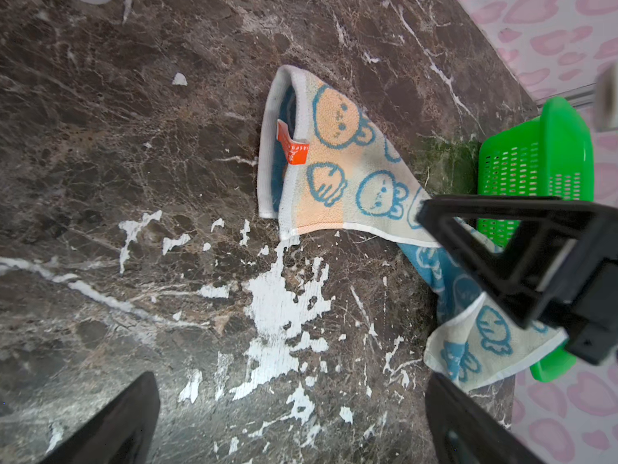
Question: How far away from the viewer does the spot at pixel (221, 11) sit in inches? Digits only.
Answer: 8.4

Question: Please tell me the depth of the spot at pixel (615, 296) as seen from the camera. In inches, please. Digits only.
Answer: 5.4

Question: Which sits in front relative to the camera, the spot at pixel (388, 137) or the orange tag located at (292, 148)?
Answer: orange tag located at (292, 148)

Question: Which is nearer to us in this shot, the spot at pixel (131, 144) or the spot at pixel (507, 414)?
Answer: spot at pixel (131, 144)

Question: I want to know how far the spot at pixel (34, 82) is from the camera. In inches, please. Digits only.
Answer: 5.8

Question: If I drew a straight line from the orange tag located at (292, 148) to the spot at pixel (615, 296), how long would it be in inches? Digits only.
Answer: 7.5

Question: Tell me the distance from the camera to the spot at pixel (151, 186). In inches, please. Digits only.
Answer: 7.3

